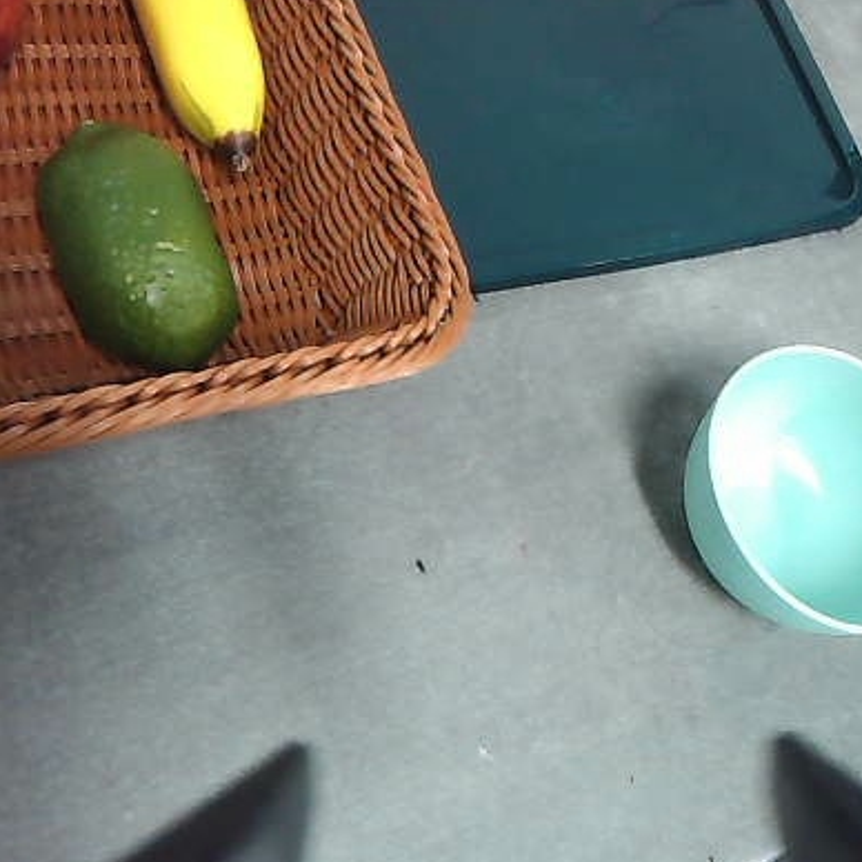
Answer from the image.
### To drag a selection box from the center of the banana to the center of the avocado in top-origin pixel coordinates, would the y displacement be positive or negative?
positive

### Sweeping upward from the bottom border of the picture, would the banana be reached before the avocado?
no

### If you covered the half of the photo that doesn't show the part of the dark tray at (596, 123), which half would stay visible, left or right?
right

### Sorting the image centre and the banana by x descending, which comes first, the object or the centre?
the centre

